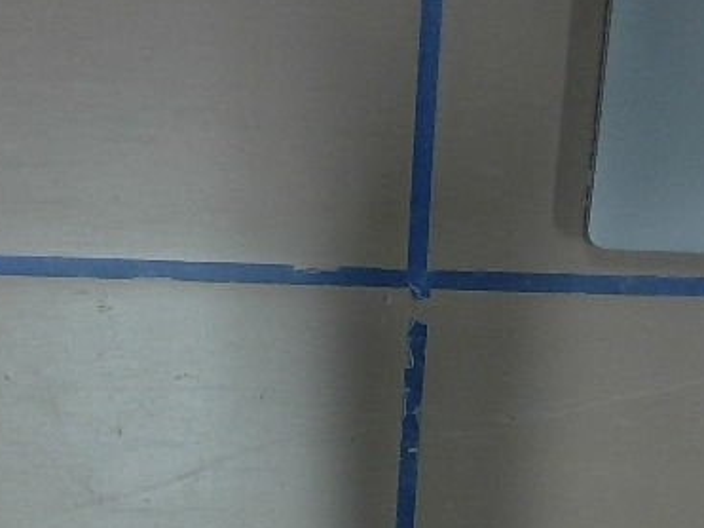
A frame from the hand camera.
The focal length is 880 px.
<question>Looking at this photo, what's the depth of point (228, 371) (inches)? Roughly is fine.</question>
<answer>Roughly 18 inches.</answer>
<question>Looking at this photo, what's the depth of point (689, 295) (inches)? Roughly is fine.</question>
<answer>Roughly 18 inches.</answer>
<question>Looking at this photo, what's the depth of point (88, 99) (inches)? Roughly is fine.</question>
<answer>Roughly 17 inches.</answer>
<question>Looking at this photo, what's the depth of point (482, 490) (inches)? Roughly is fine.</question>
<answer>Roughly 19 inches.</answer>
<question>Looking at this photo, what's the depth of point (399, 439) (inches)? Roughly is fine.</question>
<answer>Roughly 18 inches.</answer>
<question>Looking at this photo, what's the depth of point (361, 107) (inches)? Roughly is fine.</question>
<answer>Roughly 17 inches.</answer>
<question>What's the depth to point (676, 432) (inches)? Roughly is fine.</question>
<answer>Roughly 19 inches.</answer>
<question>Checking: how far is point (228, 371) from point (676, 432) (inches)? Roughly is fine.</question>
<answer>Roughly 10 inches.</answer>
